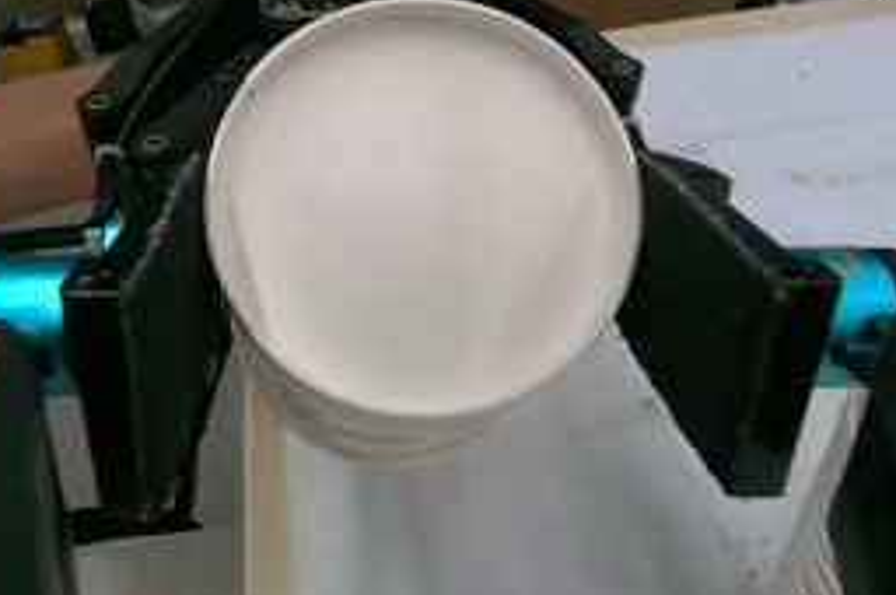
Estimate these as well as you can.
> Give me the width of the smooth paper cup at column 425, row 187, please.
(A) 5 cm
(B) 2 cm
(A)
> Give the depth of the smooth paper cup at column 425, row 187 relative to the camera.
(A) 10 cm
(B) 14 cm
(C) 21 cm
(A)
